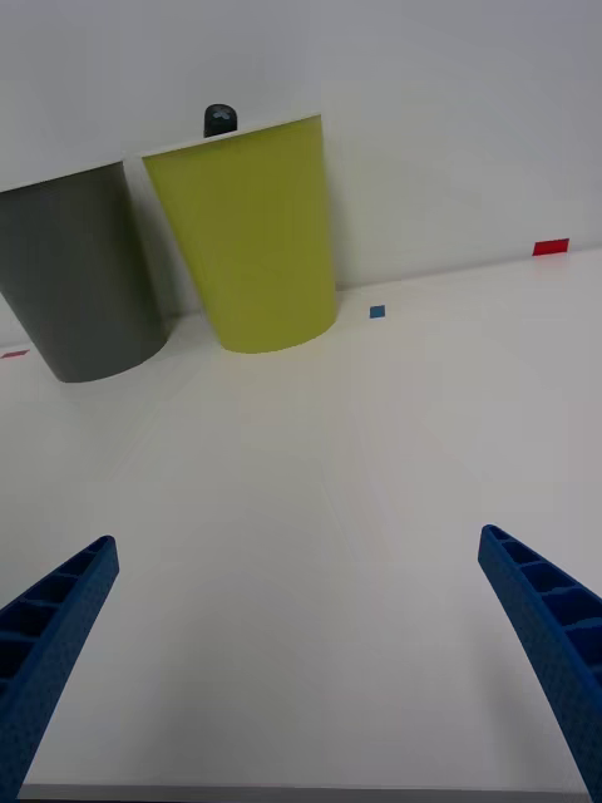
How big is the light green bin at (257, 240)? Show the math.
Real size ≈ 23.0 cm
Edge pixels: (230, 135), (275, 350)
Size in pixels = √((275 - 230)² + (350 - 135)²) = 220 px
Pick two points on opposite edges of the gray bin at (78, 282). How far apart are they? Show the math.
Real size ≈ 23.1 cm
Edge pixels: (48, 180), (101, 378)
Size in pixels = √((101 - 48)² + (378 - 180)²) = 205 px
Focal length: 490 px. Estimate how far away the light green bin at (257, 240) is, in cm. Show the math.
Distance from the camera = focal length × real size / size in pixels = 490 × 23.0 / 220 = 51.2 cm
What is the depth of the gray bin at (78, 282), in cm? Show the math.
Distance from the camera = focal length × real size / size in pixels = 490 × 23.1 / 205 = 55.2 cm
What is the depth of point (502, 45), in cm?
54.6
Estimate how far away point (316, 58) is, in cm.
56.3
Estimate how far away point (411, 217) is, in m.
0.660
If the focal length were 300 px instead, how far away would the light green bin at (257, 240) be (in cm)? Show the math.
Distance from the camera = focal length × real size / size in pixels = 300 × 23.0 / 220 = 31.4 cm
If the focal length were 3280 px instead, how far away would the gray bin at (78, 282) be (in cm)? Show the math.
Distance from the camera = focal length × real size / size in pixels = 3280 × 23.1 / 205 = 369.6 cm
